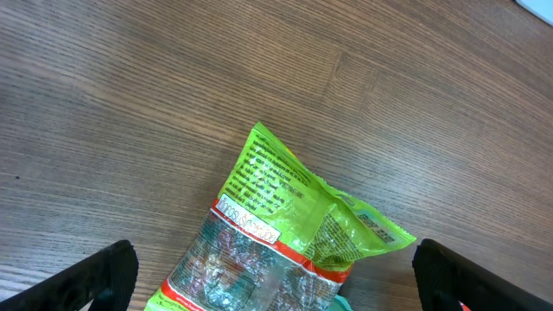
Projected onto the approach axis, the distance from the fingertips to the green packet located at [289, 230] comes to 78 mm.
Laterally, the green packet located at [289, 230] lies away from the gripper tips by 9 mm right.
